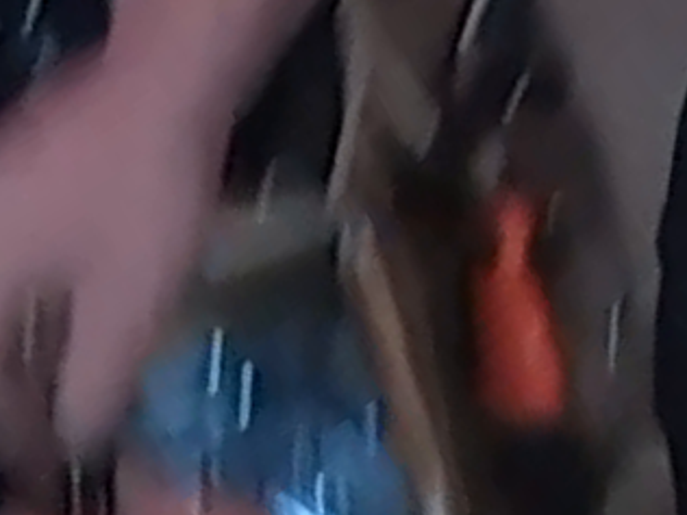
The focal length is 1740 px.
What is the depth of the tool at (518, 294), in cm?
89.3
